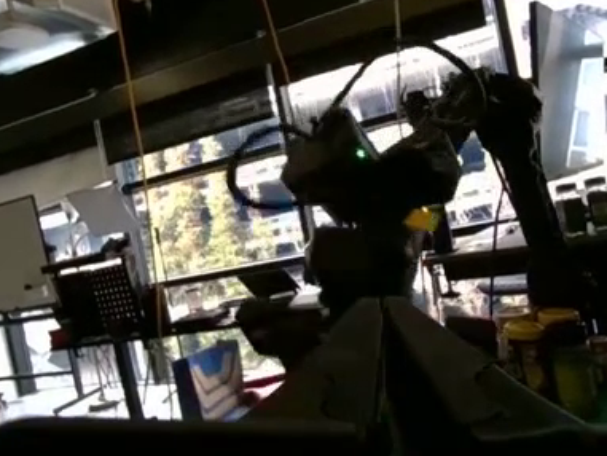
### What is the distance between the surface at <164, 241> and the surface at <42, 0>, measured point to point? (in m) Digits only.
1.667

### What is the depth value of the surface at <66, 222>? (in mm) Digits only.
3724

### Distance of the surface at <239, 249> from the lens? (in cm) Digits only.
354.2

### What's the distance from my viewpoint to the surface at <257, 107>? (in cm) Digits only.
342.1

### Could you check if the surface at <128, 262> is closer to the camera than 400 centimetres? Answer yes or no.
Yes.

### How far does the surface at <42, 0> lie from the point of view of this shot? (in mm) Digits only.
3178

